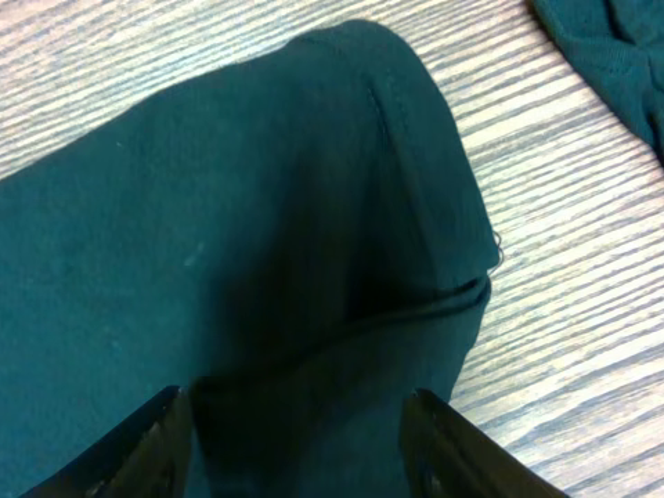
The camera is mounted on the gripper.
Guess how far the spot at (639, 350) is from the lens. No need to be exact. Spell it out. Answer: one hundred fifty-nine millimetres
If you stretched a string from the spot at (257, 421) straight to the spot at (161, 132), how long would it be? No need to be exact. Spell it out. Answer: ninety-four millimetres
depth from camera for the spot at (148, 338)
No need to be exact. Spell it out. Answer: one hundred thirty-nine millimetres
Report the depth value at the spot at (421, 356). No need to be exact. Spell it out. Answer: one hundred forty-two millimetres
In this picture, how far from the camera is the spot at (257, 421)? No need to be exact. Spell it out. Answer: one hundred forty-one millimetres
Estimate the camera's range to the spot at (244, 307). No need to be exact. Spell it out. Answer: one hundred thirty-eight millimetres
